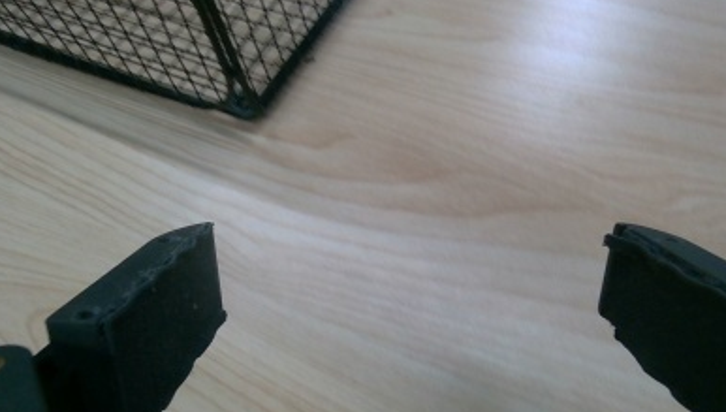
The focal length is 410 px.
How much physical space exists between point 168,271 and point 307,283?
0.313 feet

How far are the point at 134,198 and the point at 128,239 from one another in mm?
21

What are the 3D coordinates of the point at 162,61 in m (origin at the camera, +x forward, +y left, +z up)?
(0.229, 0.110, 0.080)

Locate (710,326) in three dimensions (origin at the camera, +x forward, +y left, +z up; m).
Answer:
(0.062, -0.055, -0.019)

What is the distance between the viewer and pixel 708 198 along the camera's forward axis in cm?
17.2

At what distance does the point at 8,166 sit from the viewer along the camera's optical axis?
201mm

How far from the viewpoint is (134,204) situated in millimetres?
186

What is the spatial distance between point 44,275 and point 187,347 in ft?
0.449

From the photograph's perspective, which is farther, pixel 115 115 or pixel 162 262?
pixel 115 115

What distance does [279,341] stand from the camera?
0.152 meters

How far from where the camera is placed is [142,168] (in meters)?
0.196

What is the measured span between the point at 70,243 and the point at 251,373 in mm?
101

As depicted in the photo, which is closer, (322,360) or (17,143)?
(322,360)

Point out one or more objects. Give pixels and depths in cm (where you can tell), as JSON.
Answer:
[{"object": "black wire basket", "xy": [217, 51]}, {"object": "pale wooden table", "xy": [503, 157], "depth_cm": 18.8}]

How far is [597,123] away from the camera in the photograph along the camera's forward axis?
0.639 feet

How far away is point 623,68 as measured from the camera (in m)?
0.212

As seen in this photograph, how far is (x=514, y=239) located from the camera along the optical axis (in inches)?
6.58
